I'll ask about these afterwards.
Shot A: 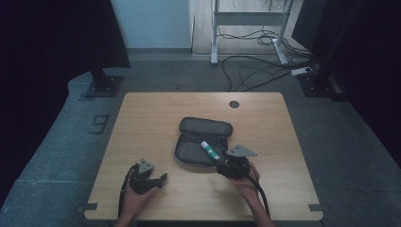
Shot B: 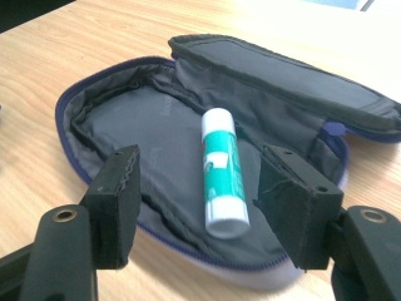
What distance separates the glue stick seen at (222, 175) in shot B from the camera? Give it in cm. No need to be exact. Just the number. 17
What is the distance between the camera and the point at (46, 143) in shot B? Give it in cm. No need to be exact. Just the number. 24
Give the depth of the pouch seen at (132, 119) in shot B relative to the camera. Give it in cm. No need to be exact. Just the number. 24
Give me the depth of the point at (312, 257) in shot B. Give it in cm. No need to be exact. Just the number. 8
